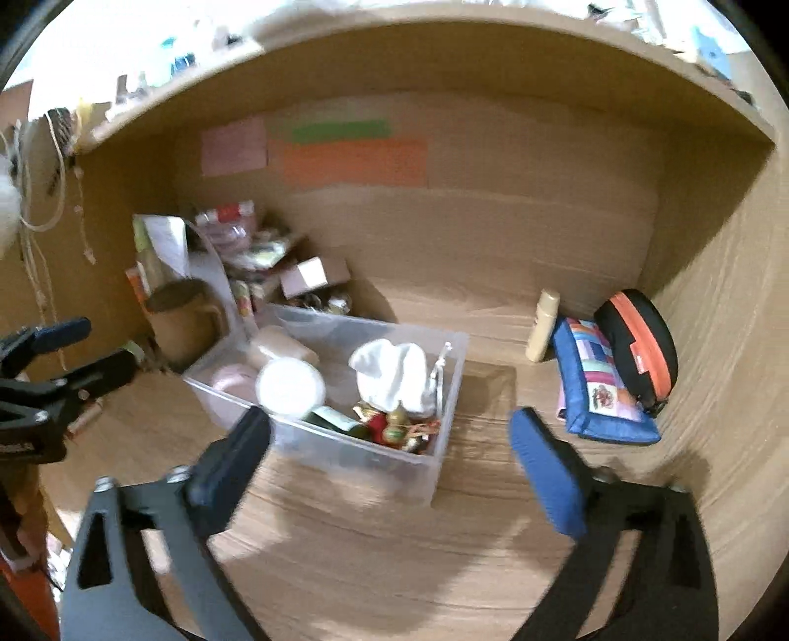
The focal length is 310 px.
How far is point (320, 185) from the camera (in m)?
0.386
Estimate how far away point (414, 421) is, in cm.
27.3
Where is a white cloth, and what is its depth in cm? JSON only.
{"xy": [390, 373], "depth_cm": 27.4}
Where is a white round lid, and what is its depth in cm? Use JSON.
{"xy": [291, 388], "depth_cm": 27.5}
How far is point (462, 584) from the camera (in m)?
0.164
